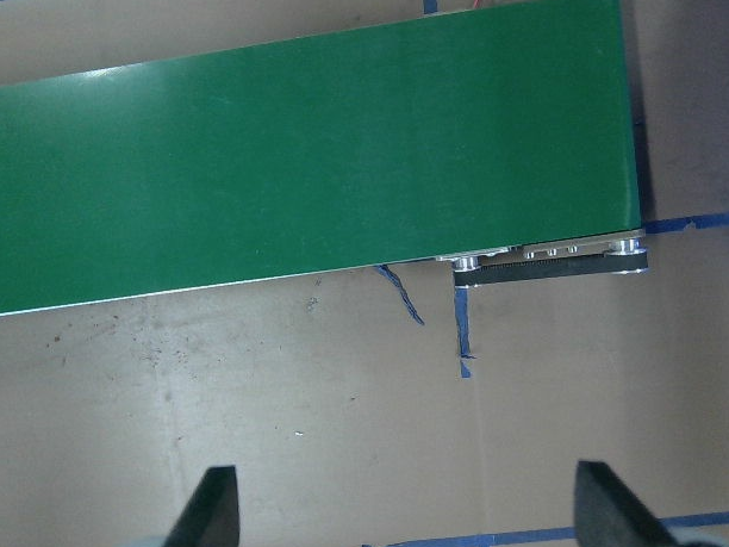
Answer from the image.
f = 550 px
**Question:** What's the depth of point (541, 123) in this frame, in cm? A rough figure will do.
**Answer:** About 35cm

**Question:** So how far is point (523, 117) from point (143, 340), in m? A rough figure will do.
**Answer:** About 0.34m

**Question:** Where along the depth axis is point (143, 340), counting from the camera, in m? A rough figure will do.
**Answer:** About 0.45m

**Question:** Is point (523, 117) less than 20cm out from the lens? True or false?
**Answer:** False

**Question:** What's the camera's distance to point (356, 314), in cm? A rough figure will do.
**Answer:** About 44cm

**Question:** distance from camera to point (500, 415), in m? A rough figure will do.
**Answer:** About 0.44m

